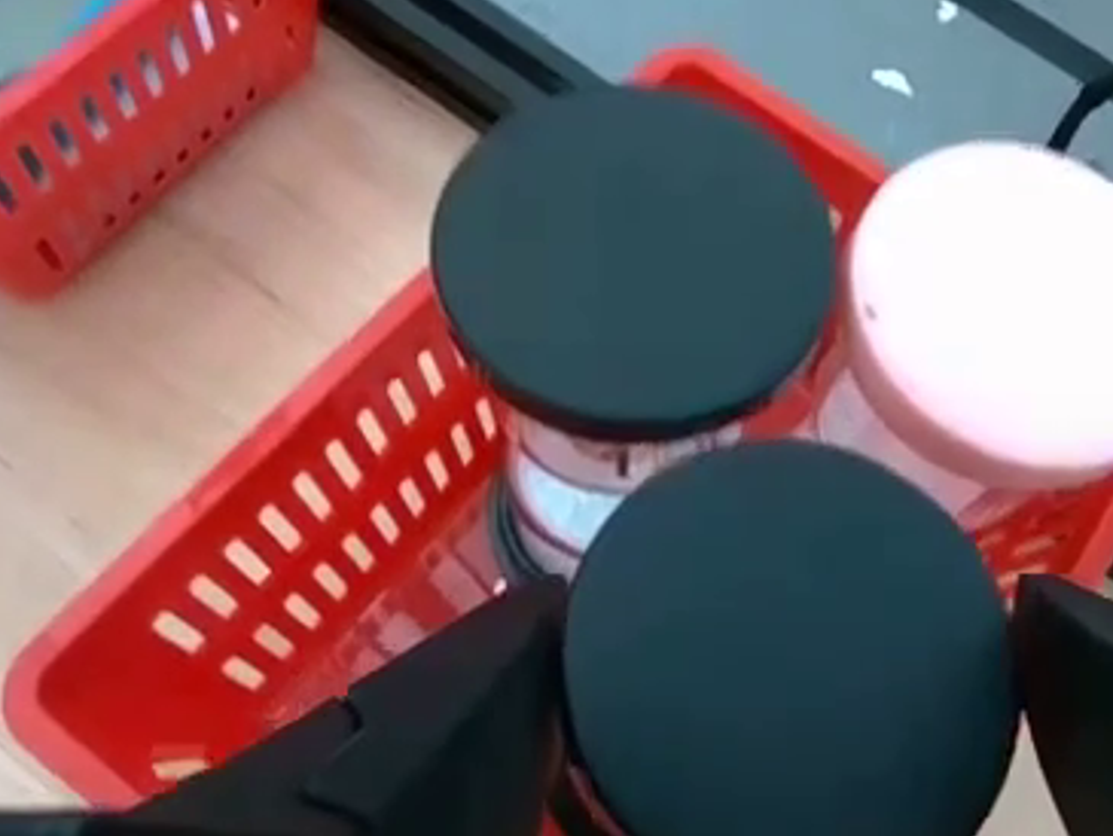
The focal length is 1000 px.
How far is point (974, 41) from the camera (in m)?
1.462
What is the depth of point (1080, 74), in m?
1.452
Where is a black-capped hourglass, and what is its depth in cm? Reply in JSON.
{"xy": [782, 666], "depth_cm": 9.0}
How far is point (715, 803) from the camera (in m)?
0.084
